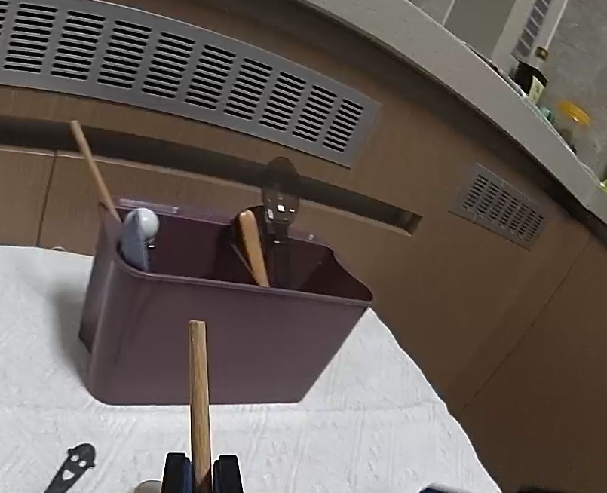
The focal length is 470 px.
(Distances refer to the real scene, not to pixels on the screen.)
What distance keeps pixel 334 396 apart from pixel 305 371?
0.225 feet

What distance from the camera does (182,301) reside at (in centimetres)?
24.4

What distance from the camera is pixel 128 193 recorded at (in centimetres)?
39.2

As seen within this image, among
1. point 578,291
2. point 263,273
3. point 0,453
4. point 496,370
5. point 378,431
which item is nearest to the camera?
point 0,453

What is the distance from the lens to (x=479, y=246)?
708 mm

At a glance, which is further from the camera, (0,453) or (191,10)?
(191,10)

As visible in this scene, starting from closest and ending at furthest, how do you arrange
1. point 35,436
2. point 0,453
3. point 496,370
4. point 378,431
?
point 0,453 < point 35,436 < point 378,431 < point 496,370

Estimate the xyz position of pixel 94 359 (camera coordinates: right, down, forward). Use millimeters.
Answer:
(-126, 66, 254)

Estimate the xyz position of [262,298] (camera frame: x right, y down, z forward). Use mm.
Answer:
(-24, 30, 270)

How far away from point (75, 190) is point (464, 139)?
0.454 metres

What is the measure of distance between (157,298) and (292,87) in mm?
262

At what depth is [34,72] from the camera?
29.4 centimetres

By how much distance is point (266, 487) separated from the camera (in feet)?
0.876

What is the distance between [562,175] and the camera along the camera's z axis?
26.63 inches

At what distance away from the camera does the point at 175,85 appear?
36.1cm

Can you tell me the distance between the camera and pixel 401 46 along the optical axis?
416 millimetres

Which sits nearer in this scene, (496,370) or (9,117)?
(9,117)

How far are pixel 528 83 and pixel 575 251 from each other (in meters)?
0.465

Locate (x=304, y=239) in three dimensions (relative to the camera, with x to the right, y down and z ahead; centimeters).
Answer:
(0.1, -0.6, 37.0)

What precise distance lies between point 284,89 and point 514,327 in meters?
0.710

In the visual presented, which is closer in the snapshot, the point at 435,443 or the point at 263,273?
the point at 263,273

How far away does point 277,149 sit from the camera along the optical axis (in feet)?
1.462

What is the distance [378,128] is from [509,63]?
0.811 m
